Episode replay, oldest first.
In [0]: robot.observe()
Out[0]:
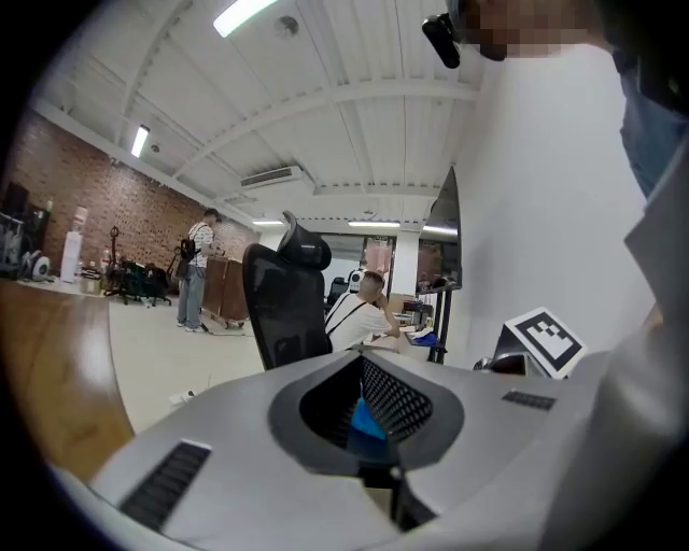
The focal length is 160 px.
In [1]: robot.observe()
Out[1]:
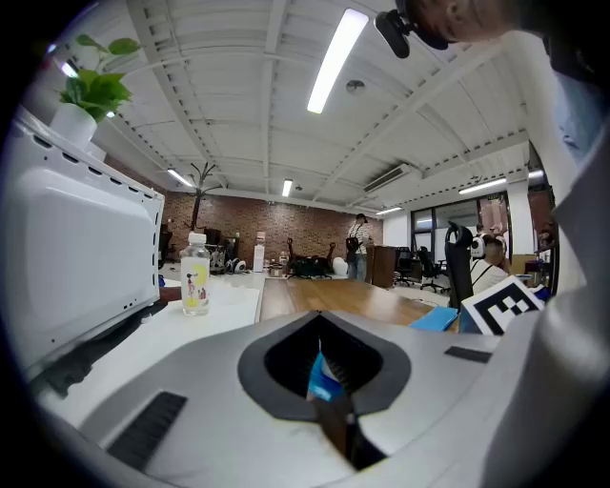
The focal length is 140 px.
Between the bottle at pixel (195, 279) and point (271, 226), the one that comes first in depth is the bottle at pixel (195, 279).
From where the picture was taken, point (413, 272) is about 3.84 m away.
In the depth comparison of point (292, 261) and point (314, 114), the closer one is point (314, 114).
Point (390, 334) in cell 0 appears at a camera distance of 1.27 m.
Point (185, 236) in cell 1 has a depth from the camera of 3.44 m.
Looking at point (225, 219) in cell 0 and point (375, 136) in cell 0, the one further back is point (225, 219) in cell 0.
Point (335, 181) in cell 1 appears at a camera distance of 3.76 m.
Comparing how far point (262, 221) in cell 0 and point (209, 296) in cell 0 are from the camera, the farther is point (262, 221) in cell 0.
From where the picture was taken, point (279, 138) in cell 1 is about 2.26 m away.
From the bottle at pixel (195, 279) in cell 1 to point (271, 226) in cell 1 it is 4.48 m.
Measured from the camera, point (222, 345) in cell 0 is 1.51 m away.
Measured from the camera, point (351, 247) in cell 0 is 4.68 m away.
